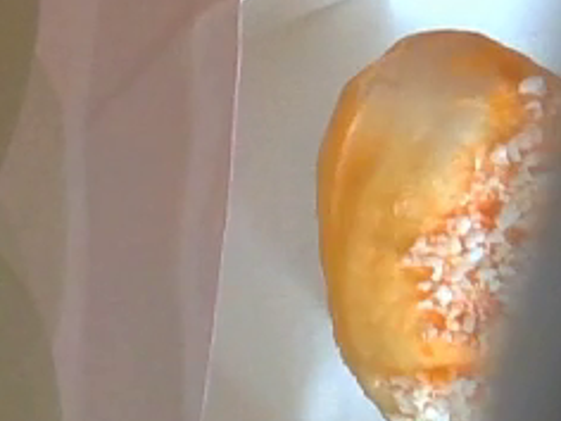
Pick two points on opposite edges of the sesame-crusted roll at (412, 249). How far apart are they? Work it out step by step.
Real size ≈ 5.4 cm
Edge pixels: (371, 400), (471, 35)
Size in the image = sqrt((471 - 371)^2 + (400 - 35)^2) = 378 px
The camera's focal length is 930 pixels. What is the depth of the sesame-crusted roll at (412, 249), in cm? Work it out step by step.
Distance from the camera = focal length * real size / size in the image = 930 * 5.4 / 378 = 13.3 cm
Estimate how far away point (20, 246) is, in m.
0.153
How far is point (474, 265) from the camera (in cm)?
13.0
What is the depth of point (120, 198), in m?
0.135
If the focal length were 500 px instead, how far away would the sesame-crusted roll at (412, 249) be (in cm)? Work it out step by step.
Distance from the camera = focal length * real size / size in the image = 500 * 5.4 / 378 = 7.1 cm
